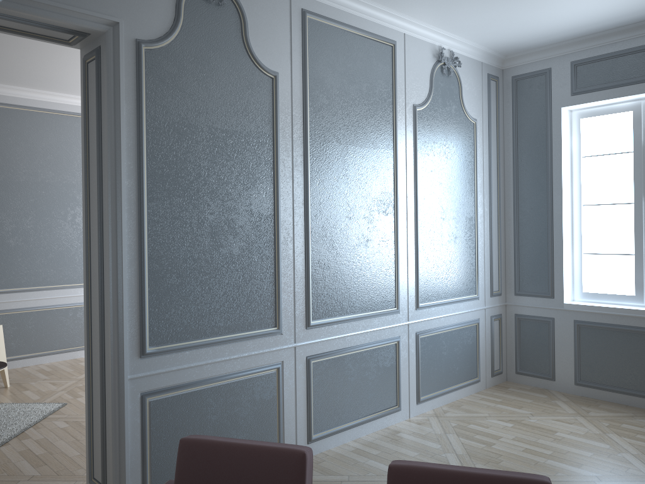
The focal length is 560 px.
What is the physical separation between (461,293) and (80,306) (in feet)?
13.0

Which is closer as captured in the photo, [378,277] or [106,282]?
[106,282]

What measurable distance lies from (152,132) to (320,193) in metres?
1.09

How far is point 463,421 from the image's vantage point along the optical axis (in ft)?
12.4

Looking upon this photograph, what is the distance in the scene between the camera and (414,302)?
3.91 metres

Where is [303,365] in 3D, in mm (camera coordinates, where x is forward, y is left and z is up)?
(3197, 110, -764)

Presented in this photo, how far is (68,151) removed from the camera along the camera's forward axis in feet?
19.1

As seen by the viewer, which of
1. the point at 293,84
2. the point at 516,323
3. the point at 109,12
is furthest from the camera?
the point at 516,323

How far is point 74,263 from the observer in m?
5.86

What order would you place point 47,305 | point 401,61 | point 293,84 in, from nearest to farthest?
1. point 293,84
2. point 401,61
3. point 47,305

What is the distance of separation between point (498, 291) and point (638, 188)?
4.30 feet

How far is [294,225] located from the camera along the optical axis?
3.16 metres

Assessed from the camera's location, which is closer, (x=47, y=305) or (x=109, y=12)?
(x=109, y=12)

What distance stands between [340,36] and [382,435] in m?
2.51

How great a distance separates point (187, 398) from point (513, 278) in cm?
307

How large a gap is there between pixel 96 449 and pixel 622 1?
13.1 feet

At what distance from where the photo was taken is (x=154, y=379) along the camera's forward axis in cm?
257

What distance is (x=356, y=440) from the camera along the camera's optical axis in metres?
3.48

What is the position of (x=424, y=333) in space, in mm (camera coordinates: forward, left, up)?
(3961, -721, -719)

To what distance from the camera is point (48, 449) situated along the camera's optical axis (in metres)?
3.39

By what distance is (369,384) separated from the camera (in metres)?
3.58

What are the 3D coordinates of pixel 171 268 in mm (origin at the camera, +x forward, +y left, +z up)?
(2636, 712, -172)
